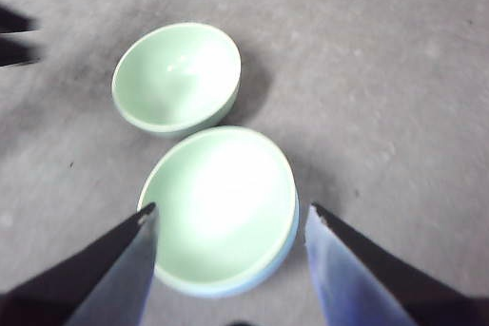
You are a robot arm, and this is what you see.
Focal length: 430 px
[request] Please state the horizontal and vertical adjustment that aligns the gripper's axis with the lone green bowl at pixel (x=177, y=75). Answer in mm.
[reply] 65mm left / 48mm down
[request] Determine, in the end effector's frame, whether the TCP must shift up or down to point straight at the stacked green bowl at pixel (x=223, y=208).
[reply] down
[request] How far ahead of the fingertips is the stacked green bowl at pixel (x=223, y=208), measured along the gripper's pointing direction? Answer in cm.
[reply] 22.3cm
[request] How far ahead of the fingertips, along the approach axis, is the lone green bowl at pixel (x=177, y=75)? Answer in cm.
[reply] 37.2cm
